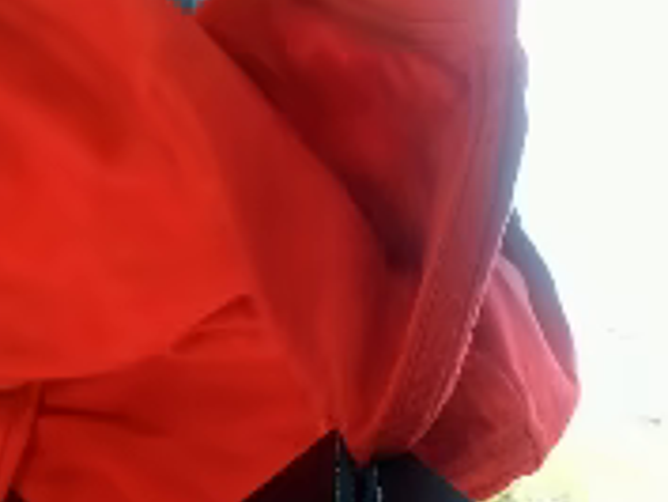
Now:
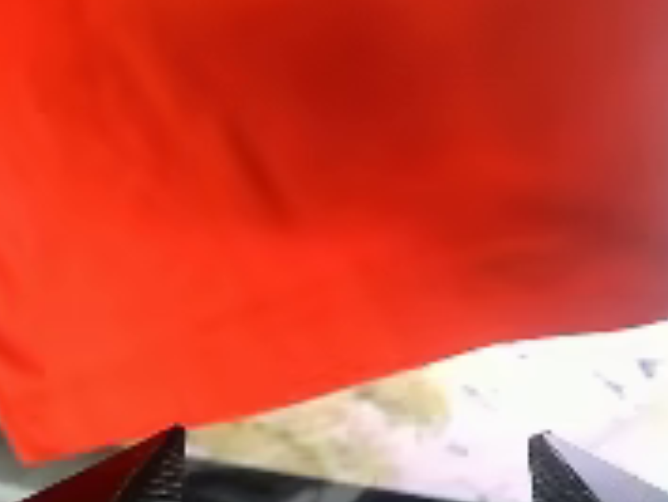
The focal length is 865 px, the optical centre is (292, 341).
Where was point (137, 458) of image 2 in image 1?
on the gripper
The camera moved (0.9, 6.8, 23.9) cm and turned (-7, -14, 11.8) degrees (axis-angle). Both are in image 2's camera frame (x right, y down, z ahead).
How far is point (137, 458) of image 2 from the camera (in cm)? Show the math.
Match in image 1: it moves with the camera, so can't triangulate
Depth ≈ 15.2 cm
